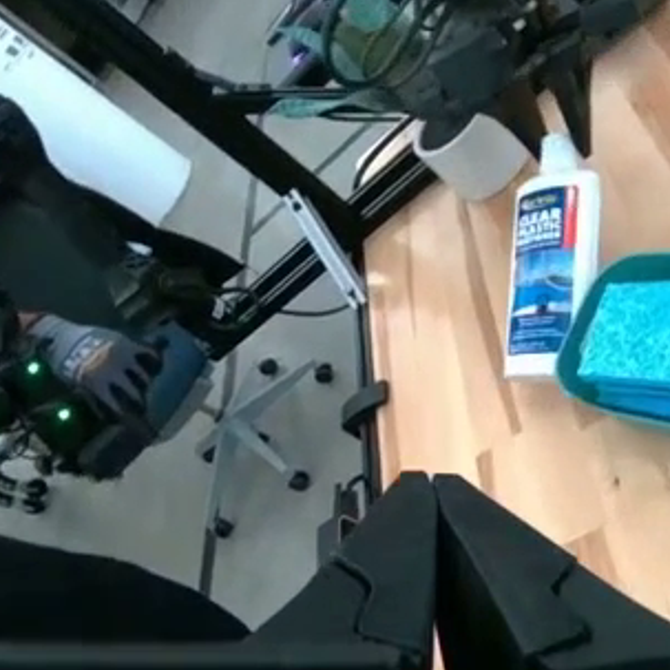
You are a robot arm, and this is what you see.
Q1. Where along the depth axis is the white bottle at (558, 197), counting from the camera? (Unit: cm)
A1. Roughly 51 cm

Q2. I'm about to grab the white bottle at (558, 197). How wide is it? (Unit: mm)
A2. Roughly 60 mm

